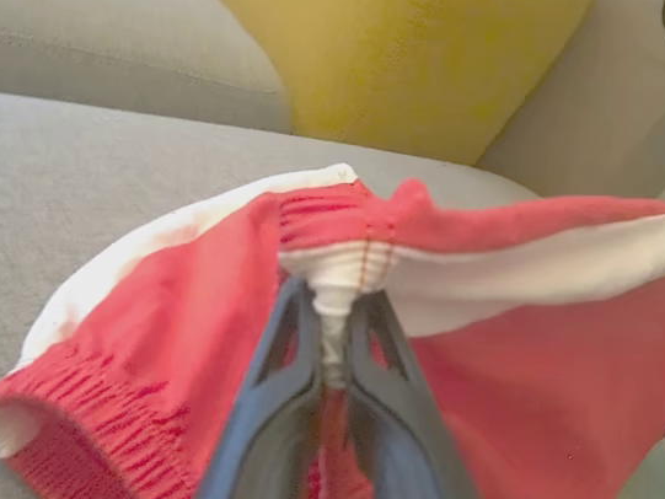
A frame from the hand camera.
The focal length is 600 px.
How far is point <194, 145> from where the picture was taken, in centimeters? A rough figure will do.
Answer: Point <194, 145> sits about 36 cm away.
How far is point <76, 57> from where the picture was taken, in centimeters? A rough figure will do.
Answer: Point <76, 57> sits about 49 cm away.
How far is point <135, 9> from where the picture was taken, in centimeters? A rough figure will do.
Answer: Point <135, 9> sits about 56 cm away.
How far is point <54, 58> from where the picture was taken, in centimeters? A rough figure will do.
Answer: Point <54, 58> sits about 48 cm away.
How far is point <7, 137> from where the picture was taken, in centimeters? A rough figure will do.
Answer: Point <7, 137> sits about 28 cm away.
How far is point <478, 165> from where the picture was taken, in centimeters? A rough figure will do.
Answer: Point <478, 165> sits about 91 cm away.
